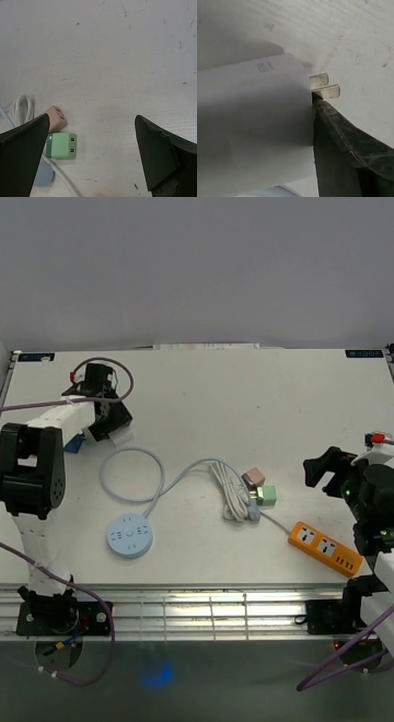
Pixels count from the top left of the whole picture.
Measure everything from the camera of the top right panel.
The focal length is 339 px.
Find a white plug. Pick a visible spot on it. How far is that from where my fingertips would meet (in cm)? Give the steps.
Where the fingertips would meet: pixel (247, 106), depth ≈ 14.9 cm
White plug: pixel (240, 130), depth ≈ 13.1 cm
Forward = object depth − fingertip depth = 13.1 − 14.9 = -1.8 cm
Right of the fingertips ≈ -0.2 cm
Down from the fingertips ≈ 0.7 cm
Distance = √(forward² + right² + down²) = √((-1.8)² + (-0.2)² + 0.7²) = 1.9 cm
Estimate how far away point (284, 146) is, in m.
0.138
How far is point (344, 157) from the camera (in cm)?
8.5
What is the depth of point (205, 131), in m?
0.128
